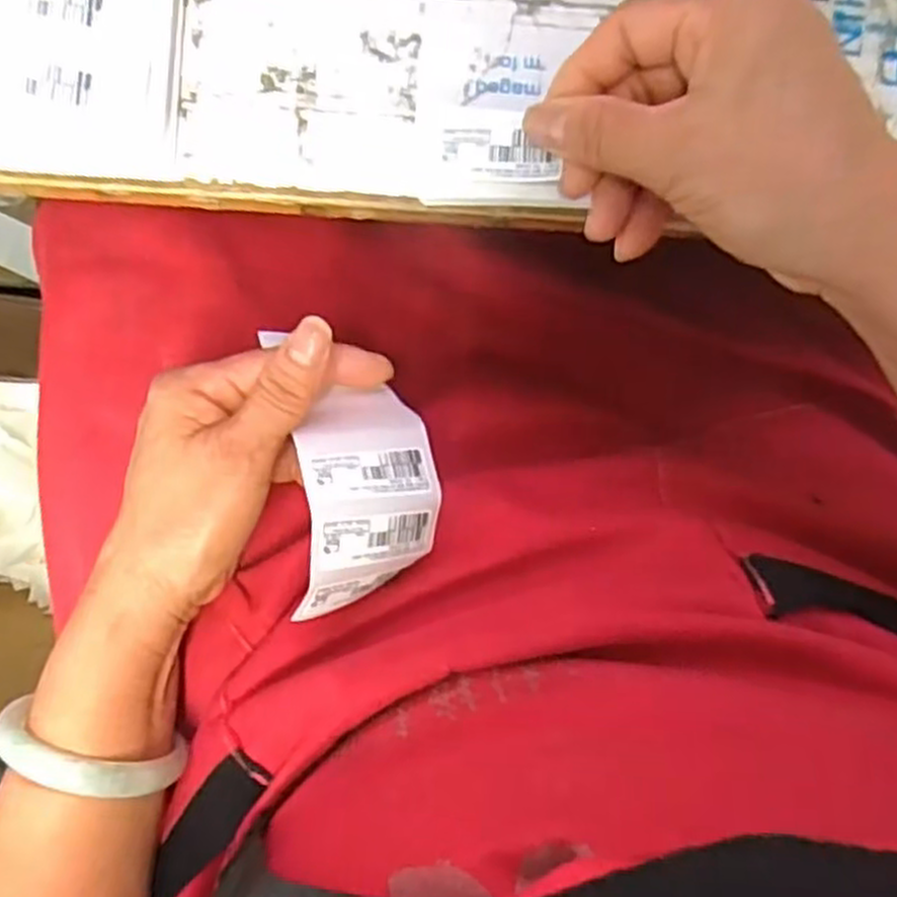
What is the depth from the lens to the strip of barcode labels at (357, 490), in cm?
30.4
